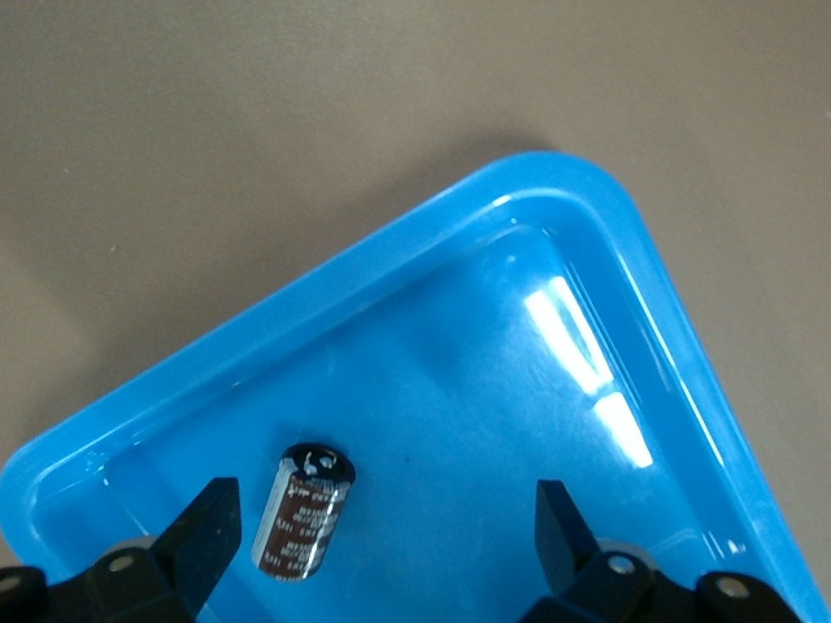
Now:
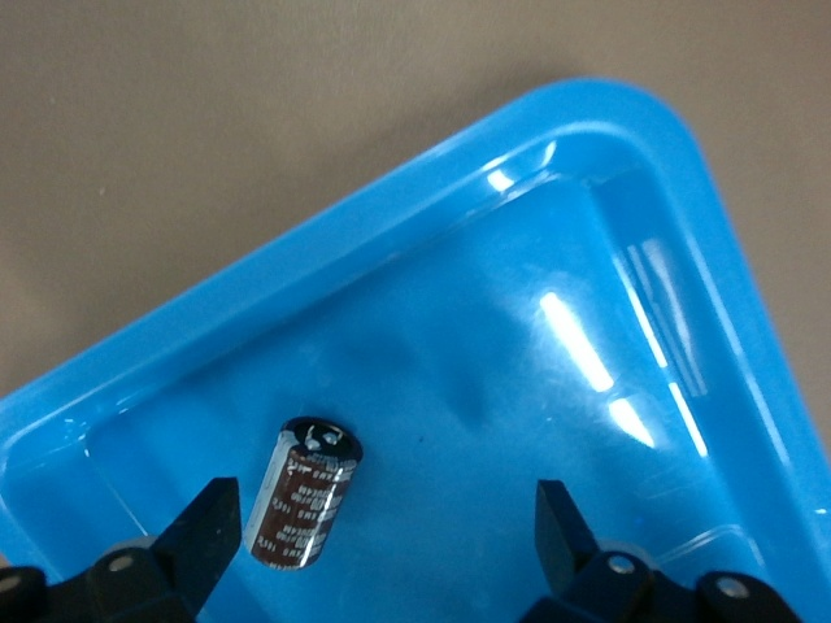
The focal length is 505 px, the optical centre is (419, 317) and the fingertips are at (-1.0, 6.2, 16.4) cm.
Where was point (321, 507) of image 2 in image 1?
[320, 524]
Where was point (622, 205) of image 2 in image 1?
[577, 252]
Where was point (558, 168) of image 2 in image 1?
[521, 219]
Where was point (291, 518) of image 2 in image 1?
[293, 536]
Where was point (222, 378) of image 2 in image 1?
[227, 410]
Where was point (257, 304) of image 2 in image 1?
[259, 350]
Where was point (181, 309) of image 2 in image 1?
[191, 356]
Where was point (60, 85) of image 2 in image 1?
[73, 156]
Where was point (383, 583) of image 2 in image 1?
[378, 588]
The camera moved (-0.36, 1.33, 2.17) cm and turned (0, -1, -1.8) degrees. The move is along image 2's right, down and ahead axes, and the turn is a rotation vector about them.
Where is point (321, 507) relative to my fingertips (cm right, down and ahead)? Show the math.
Match in image 1: (320, 524)
Lens distortion: small
With the camera's turn undone = (320, 524) rotated by (0, 1, 1.8) degrees = (323, 520)
Shift in y = 520 - 507 = 13 px
Pixels from centre = 520 - 317 = 203 px
Depth = (focal length * move down - pixels from centre * move ahead) / shift = (505 * 1.33 - 203 * 2.17) / 13 = (671.65 - 440.51) / 13 = 231.14 / 13 = 17.8 cm
Right of the camera = (x - centre x) * depth / focal length = (321 - 419) * 17.8 / 505 = -3.5 cm
Down from the camera = (y - centre y) * depth / focal length = (507 - 317) * 17.8 / 505 = 6.7 cm
Offset = (right, down, depth) - fingertips = (-3.5, 6.7, 17.8) - (-1.0, 6.2, 16.4) = (-2.5, 0.5, 1.4) cm
Is that point where the fingertips would close? maybe
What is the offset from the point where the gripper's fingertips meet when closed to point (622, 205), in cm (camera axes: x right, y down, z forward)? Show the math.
Match in image 1: (577, 252)
Lens distortion: small
With the camera's turn undone = (577, 252) rotated by (0, 1, 1.8) degrees = (589, 257)
Shift in y = 257 - 205 = 52 px
Pixels from centre = 257 - 317 = -60 px
Depth = (focal length * move down - pixels from centre * move ahead) / shift = (505 * 1.33 - (-60) * 2.17) / 52 = (671.65 - (-130.2)) / 52 = 801.85 / 52 = 15.4 cm
Right of the camera = (x - centre x) * depth / focal length = (622 - 419) * 15.4 / 505 = 6.2 cm
Down from the camera = (y - centre y) * depth / focal length = (205 - 317) * 15.4 / 505 = -3.4 cm
Offset = (right, down, depth) - fingertips = (6.2, -3.4, 15.4) - (-1.0, 6.2, 16.4) = (7.2, -9.6, -1.0) cm
Is that point where the fingertips would close? no
